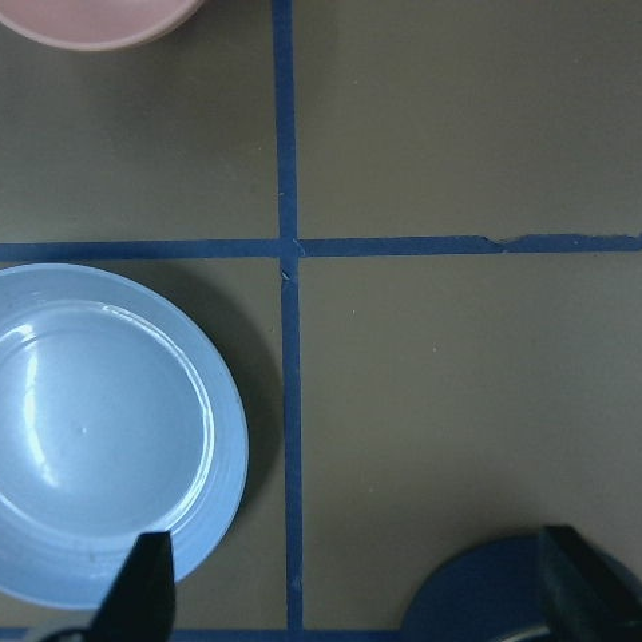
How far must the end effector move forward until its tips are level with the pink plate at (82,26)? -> about 14.8 cm
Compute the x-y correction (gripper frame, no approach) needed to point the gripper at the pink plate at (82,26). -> 11.8 cm to the left, 18.2 cm up
